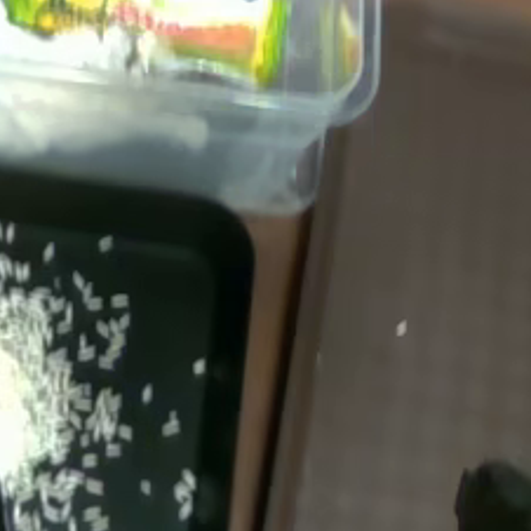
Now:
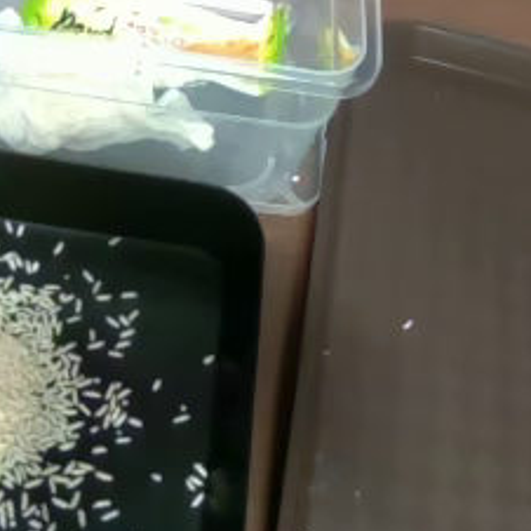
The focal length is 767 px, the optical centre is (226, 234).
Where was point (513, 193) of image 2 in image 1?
[519, 185]
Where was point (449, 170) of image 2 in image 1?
[454, 160]
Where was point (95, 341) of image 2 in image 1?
[85, 348]
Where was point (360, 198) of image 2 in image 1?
[359, 192]
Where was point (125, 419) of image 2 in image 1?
[115, 428]
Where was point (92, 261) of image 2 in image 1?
[83, 264]
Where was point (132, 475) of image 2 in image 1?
[122, 486]
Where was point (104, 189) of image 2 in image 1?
[93, 196]
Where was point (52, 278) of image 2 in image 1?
[43, 281]
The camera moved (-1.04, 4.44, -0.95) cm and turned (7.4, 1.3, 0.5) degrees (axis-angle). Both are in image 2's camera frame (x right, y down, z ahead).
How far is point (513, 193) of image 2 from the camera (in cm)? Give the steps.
Same point in image 1: (519, 185)
Lens distortion: small
With the camera's turn undone = (519, 185) rotated by (-7.4, -1.3, -0.5) degrees = (499, 282)
Shift in y = 282 - 193 = 89 px
Pixels from centre = 282 - 234 = 48 px
Depth = (focal length · move down - pixels from centre · move ahead) / shift = (767 · 4.44 - 48 · (-0.95)) / 89 = (3405.48 - (-45.6)) / 89 = 3451.08 / 89 = 38.8 cm
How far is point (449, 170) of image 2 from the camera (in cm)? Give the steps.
Same point in image 1: (454, 160)
Lens distortion: small
With the camera's turn undone = (454, 160) rotated by (-7.4, -1.3, -0.5) degrees = (434, 258)
Shift in y = 258 - 170 = 88 px
Pixels from centre = 258 - 234 = 24 px
Depth = (focal length · move down - pixels from centre · move ahead) / shift = (767 · 4.44 - 24 · (-0.95)) / 88 = (3405.48 - (-22.8)) / 88 = 3428.28 / 88 = 39.0 cm
